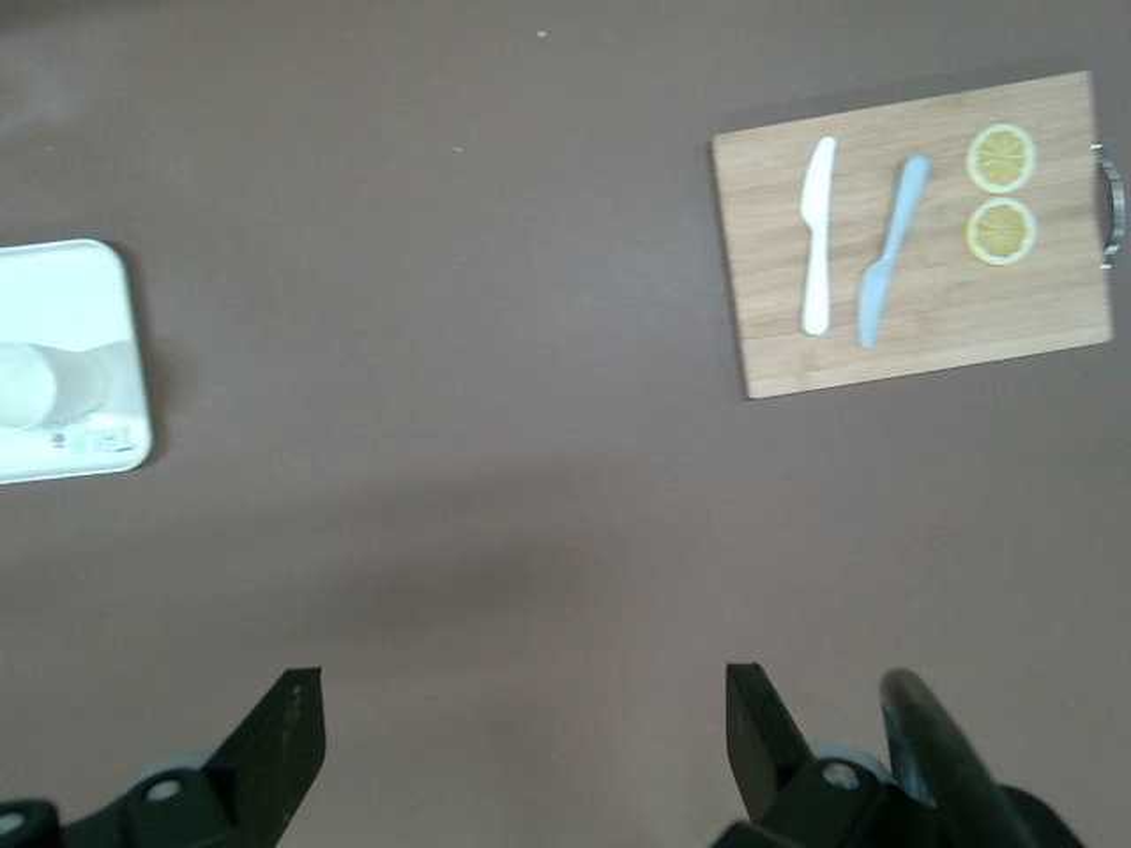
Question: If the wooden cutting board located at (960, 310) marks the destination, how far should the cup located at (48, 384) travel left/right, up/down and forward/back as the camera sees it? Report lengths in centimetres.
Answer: 81.5 right, 6.8 up and 1.8 forward

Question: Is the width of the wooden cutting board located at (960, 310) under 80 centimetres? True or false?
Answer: True

